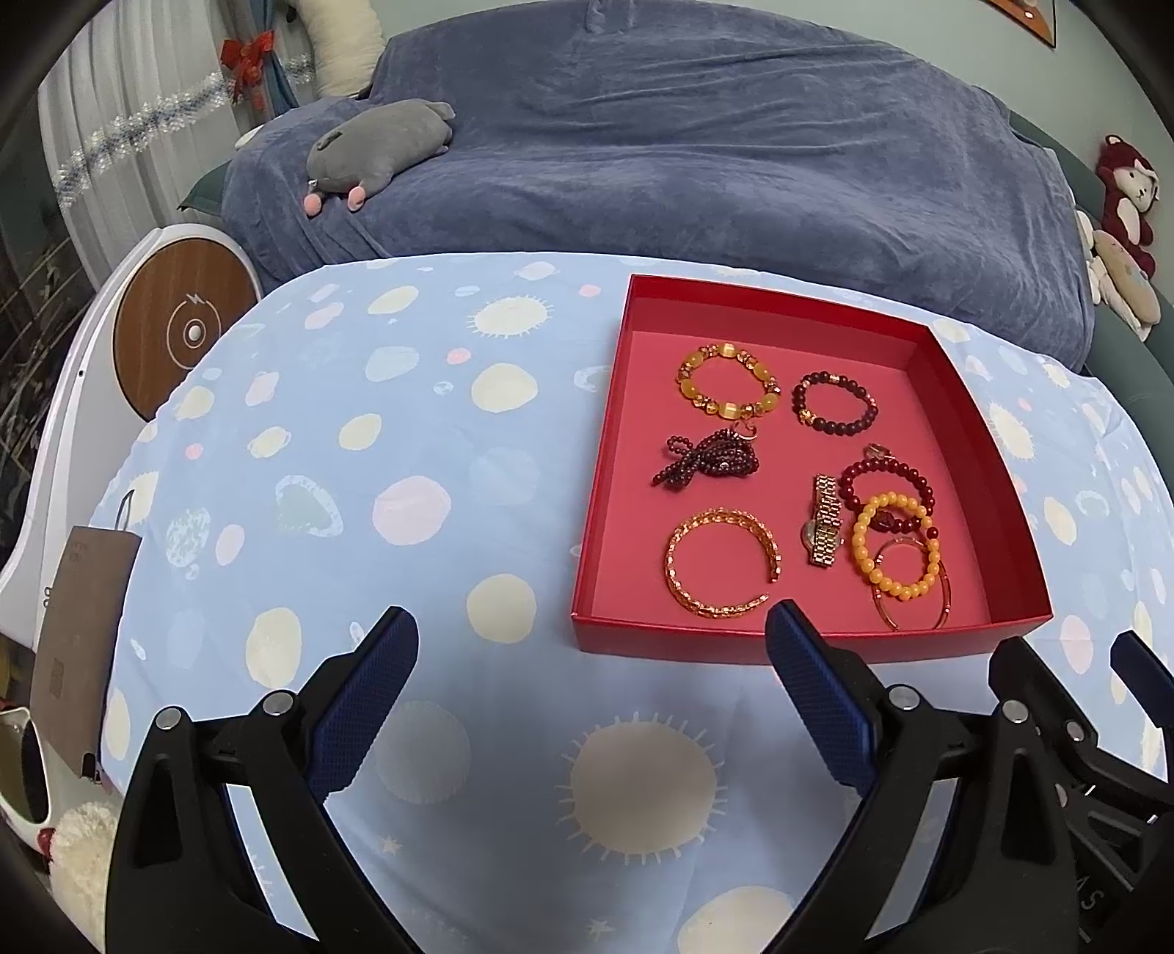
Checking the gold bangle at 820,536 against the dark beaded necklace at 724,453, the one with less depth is the gold bangle.
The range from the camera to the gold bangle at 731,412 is 269 mm.
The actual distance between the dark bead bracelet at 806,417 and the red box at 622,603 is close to 170 mm.
